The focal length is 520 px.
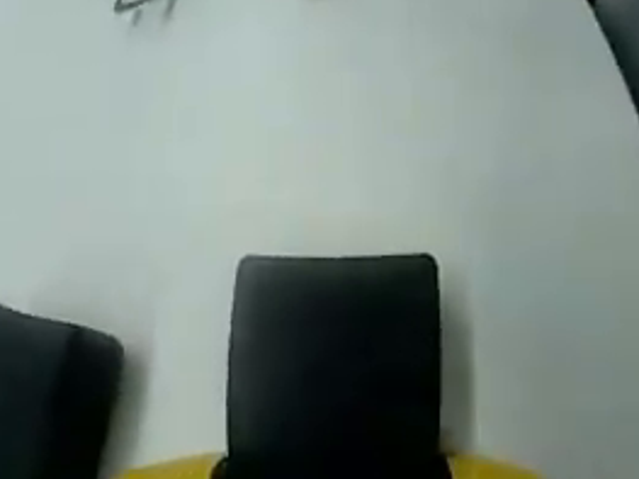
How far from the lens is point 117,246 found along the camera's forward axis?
16.7 cm

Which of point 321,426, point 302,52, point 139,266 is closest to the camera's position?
point 321,426

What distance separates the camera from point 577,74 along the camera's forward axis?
17.0 cm

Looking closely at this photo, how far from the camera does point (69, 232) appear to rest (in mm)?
172

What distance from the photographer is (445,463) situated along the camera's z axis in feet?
0.331

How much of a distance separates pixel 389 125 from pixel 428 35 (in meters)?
0.047

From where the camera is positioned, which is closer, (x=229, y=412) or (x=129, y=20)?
(x=229, y=412)

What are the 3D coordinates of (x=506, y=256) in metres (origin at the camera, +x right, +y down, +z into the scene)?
(0.056, 0.006, 0.147)

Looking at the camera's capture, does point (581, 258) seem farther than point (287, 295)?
Yes

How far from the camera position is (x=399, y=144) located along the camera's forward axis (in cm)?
16.8

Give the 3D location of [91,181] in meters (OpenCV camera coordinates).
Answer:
(-0.086, -0.021, 0.180)

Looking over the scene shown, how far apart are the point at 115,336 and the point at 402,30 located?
6.05 inches

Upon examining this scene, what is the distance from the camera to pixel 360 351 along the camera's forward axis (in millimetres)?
107

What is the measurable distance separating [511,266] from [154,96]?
14.7 cm

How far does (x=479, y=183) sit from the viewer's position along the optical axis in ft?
0.519

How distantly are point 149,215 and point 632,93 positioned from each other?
206 millimetres

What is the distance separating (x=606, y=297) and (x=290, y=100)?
0.414ft

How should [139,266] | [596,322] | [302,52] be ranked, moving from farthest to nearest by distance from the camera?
1. [302,52]
2. [139,266]
3. [596,322]

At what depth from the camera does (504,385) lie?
132mm

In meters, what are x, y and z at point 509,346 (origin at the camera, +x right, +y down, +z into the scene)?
(0.053, 0.031, 0.136)

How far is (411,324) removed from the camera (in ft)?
0.355

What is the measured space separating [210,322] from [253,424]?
0.052 m

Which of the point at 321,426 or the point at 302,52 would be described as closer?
the point at 321,426
